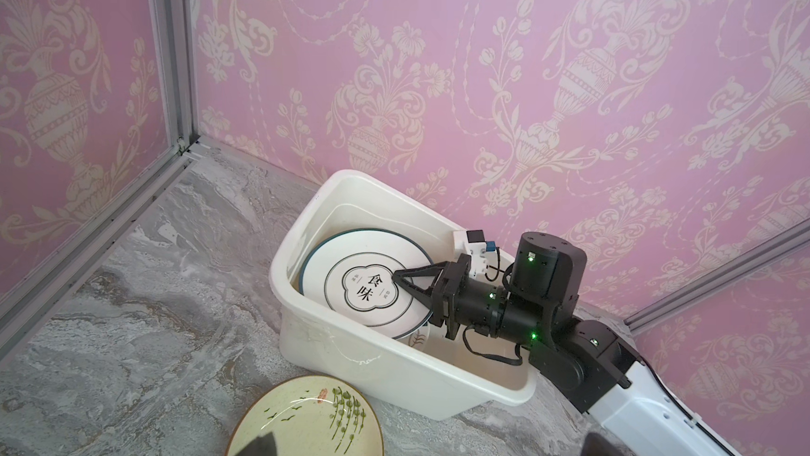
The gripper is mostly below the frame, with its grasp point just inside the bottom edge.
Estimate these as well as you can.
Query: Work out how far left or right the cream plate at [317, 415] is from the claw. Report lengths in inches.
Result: From here, 5.6 inches to the left.
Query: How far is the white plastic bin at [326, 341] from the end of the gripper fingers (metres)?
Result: approx 0.295 metres
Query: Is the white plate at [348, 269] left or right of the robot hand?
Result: It's left for the white plate at [348, 269].
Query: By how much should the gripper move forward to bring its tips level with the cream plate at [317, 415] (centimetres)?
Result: That'd be 23.4 centimetres.
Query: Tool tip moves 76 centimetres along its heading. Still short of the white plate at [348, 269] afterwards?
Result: nope
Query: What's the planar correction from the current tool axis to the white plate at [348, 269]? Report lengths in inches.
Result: To line the gripper up with the white plate at [348, 269] in its own frame, it should move 4.1 inches to the left and 4.2 inches down.
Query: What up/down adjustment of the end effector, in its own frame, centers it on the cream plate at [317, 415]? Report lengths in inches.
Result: For the arm to point straight at the cream plate at [317, 415], its up/down shift in gripper coordinates is 10.2 inches down.
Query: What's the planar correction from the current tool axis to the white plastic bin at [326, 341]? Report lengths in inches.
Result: Move the gripper 4.4 inches to the left and 5.7 inches down.
